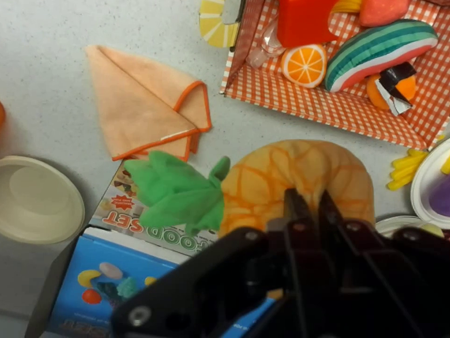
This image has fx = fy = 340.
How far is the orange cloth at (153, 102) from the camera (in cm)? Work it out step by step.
Actual size ≈ 14.5 cm
Edge pixels: (95, 102), (208, 103)
Size in the image = √((208 - 95)² + (103 - 102)²) = 113 px
Depth = focal length × actual size / size in the image = 340 × 14.5 / 113 = 43.6 cm
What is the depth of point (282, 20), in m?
0.365
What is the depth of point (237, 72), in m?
0.404
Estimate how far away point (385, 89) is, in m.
0.409
